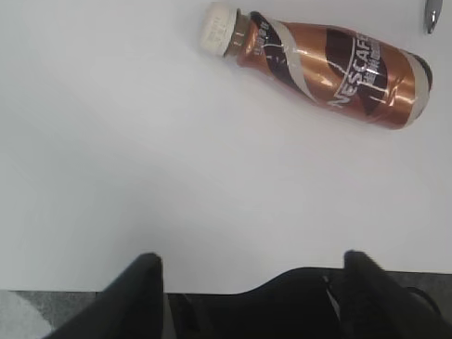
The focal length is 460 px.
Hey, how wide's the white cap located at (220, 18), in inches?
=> 0.8 inches or so.
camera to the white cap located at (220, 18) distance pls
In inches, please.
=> Maybe 11.6 inches.
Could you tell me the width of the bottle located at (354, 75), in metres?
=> About 0.049 metres.
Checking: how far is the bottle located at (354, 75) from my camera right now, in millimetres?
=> Around 306 millimetres.
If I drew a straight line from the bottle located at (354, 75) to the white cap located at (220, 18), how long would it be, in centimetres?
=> Around 9.6 centimetres.
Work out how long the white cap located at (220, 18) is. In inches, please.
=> Looks like 1.3 inches.
